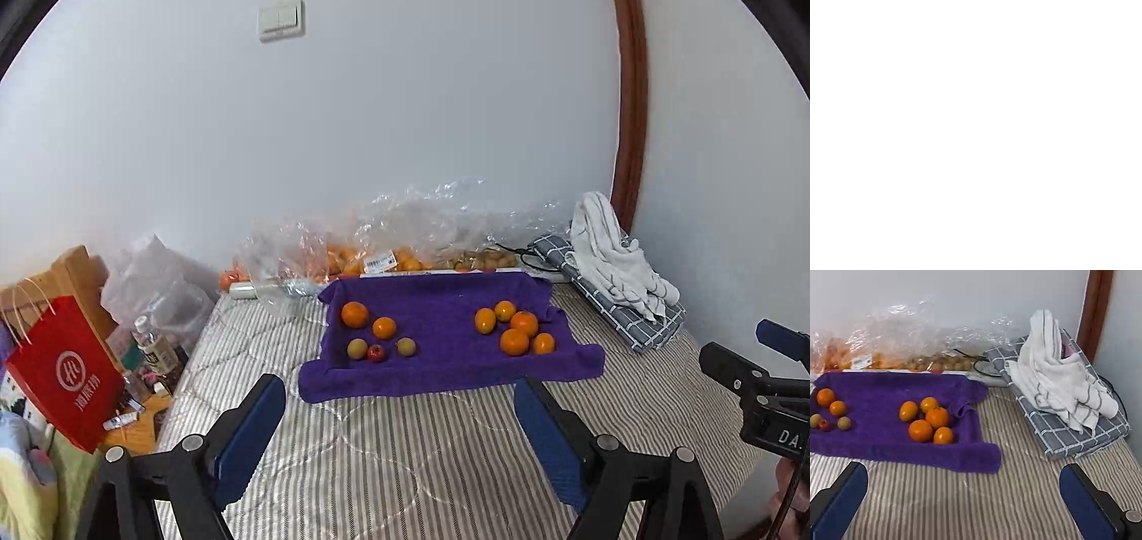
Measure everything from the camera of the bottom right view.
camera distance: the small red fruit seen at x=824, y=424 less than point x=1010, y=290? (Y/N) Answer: Y
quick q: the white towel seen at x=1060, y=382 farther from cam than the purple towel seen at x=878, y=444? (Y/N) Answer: Y
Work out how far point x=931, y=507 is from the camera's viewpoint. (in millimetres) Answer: 308 mm
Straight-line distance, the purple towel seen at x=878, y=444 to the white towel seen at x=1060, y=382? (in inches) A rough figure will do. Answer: 13 in
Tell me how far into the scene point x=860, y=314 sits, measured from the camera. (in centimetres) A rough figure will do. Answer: 56 cm
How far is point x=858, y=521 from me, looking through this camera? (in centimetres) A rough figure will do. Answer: 27 cm
